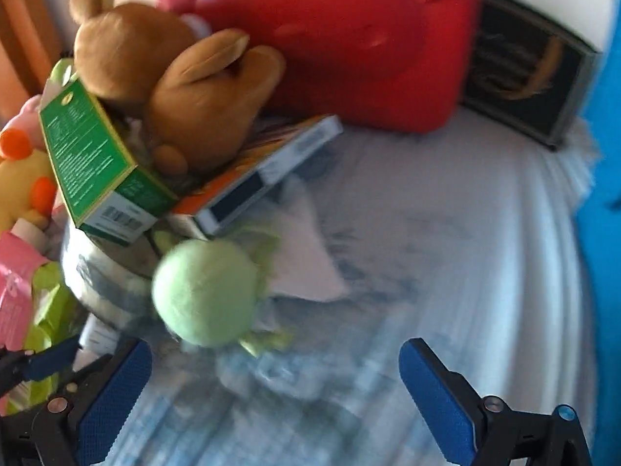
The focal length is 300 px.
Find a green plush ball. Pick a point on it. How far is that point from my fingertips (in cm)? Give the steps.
Where the fingertips would meet: pixel (279, 334), depth ≈ 12.9 cm
Green plush ball: pixel (204, 287), depth ≈ 15.6 cm
Ahead = object depth − fingertip depth = 15.6 − 12.9 = 2.7 cm
Right of the fingertips ≈ -3.9 cm
Down from the fingertips ≈ -1.7 cm
Total distance = √(ahead² + right² + down²) = √(2.7² + (-3.9)² + (-1.7)²) = 5.0 cm
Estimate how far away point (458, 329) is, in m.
0.169
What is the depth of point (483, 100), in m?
0.275
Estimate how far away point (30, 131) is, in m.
0.233
